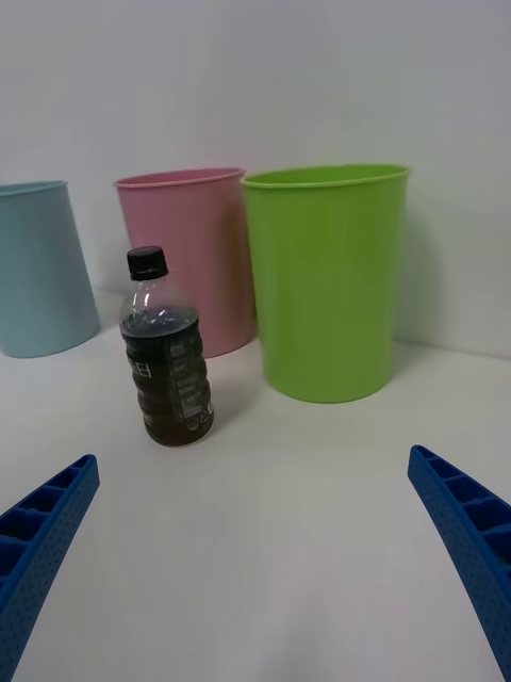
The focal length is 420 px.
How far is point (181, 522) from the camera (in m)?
0.319
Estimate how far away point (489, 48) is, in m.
0.382
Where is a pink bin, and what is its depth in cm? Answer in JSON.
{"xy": [194, 257], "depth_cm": 49.2}
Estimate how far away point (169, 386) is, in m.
0.367
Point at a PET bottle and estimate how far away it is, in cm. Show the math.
Pixel: (168, 354)
Edges: (146, 247), (179, 445)
Size in the image = sqrt((179 - 146)**2 + (445 - 247)**2) = 201 px
True size ~ 18.4 cm
Distance = focal length * true size / size in the image = 420 * 18.4 / 201 = 38.4 cm
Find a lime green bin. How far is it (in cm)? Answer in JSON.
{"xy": [327, 282], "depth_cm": 37.9}
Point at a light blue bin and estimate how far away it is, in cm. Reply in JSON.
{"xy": [38, 265], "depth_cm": 55.0}
